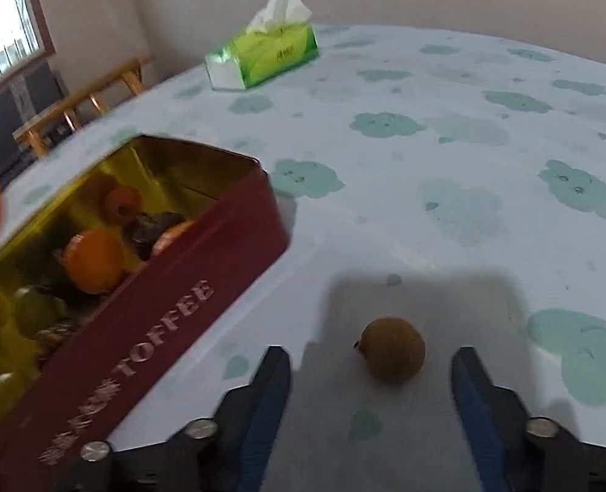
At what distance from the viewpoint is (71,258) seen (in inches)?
8.05

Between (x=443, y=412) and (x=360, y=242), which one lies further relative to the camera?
(x=360, y=242)

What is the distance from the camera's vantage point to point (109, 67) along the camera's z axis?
7.619 ft

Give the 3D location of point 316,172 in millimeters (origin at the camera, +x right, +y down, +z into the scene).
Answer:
(9, -51, 261)

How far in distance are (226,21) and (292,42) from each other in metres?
1.22

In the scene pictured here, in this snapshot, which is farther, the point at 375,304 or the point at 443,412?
the point at 375,304

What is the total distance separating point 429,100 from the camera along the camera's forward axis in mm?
317

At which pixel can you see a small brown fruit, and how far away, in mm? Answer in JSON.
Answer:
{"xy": [392, 350], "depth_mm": 127}

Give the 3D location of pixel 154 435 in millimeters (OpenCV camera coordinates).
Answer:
(-70, 82, 144)

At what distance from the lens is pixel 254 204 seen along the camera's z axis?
18.1 centimetres

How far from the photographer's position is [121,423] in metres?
0.15

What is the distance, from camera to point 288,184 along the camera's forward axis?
0.847 ft

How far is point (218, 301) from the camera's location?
181mm

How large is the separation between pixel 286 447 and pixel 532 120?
29.6cm

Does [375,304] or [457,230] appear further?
[457,230]

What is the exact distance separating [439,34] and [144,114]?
1.548 ft

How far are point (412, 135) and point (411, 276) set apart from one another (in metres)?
0.14

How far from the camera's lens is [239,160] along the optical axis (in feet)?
0.65
